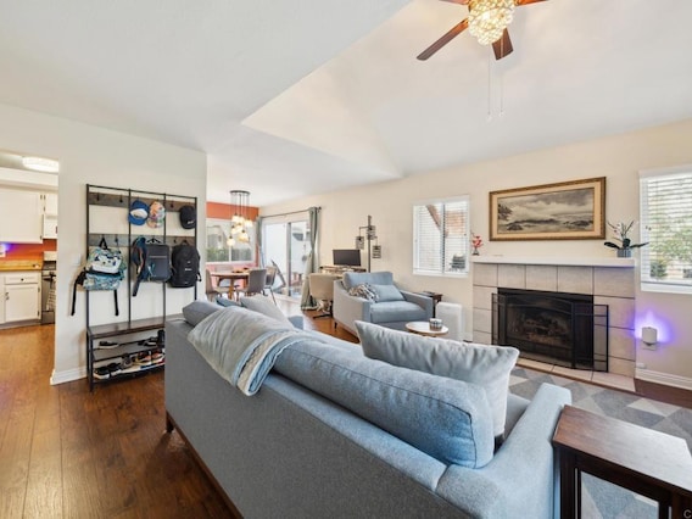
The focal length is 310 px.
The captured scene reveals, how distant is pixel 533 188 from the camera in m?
3.90

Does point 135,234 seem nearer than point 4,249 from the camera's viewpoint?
Yes

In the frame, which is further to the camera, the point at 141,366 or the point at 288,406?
the point at 141,366

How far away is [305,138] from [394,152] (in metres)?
1.56

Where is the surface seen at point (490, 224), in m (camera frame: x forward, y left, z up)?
(4.26, -1.91, 0.46)

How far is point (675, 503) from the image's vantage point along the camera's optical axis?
2.69 feet

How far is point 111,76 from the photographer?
6.78 feet

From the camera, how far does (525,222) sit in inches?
156

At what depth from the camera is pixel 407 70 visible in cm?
325

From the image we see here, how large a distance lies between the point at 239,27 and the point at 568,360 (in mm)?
4304

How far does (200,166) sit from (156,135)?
0.57m

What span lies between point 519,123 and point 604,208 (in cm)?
128

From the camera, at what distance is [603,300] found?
3403 mm

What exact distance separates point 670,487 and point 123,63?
3.10m

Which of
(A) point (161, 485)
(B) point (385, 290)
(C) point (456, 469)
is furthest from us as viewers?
(B) point (385, 290)

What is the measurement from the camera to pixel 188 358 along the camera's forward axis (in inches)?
69.0

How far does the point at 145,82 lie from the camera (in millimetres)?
2158

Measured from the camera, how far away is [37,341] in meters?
3.89

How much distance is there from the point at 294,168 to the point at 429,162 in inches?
77.8

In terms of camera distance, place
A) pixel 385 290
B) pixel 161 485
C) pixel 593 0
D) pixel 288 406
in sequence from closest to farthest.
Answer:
pixel 288 406 < pixel 161 485 < pixel 593 0 < pixel 385 290

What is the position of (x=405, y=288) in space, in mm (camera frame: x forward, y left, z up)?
(5250, -969, -476)

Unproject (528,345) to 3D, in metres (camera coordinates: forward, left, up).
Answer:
(3.90, -2.20, -1.04)

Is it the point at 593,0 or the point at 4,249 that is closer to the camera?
the point at 593,0
